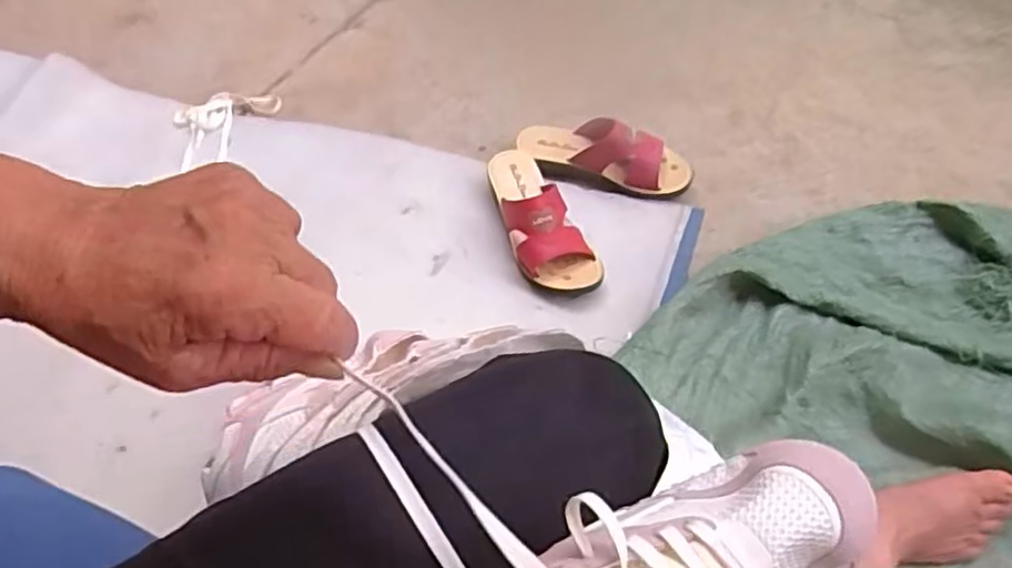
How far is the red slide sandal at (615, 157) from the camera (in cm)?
96.1
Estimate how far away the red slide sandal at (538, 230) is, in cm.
89.9
